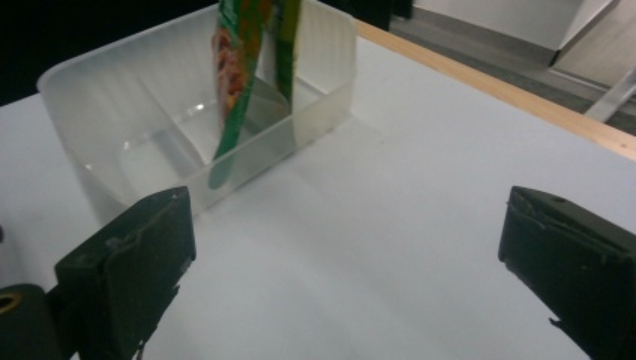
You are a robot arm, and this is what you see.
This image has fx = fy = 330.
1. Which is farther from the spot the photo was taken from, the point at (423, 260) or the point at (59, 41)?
the point at (59, 41)
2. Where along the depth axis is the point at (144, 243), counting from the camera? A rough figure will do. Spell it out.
seven centimetres
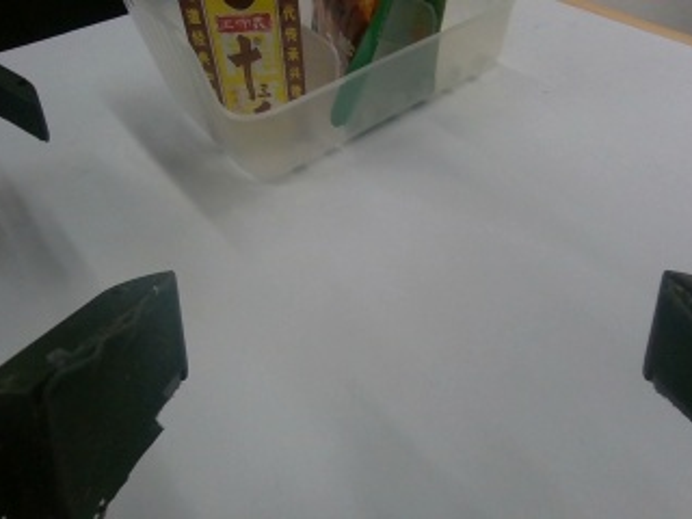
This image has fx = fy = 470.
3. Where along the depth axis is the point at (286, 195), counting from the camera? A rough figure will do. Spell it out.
twenty-seven centimetres
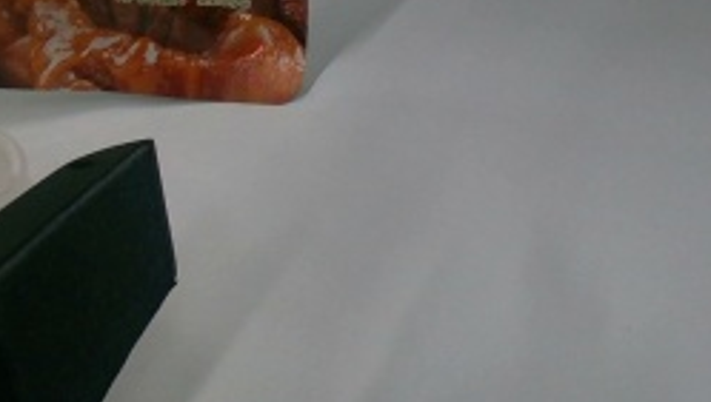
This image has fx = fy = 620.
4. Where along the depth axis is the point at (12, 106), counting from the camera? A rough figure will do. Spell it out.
twenty-four centimetres
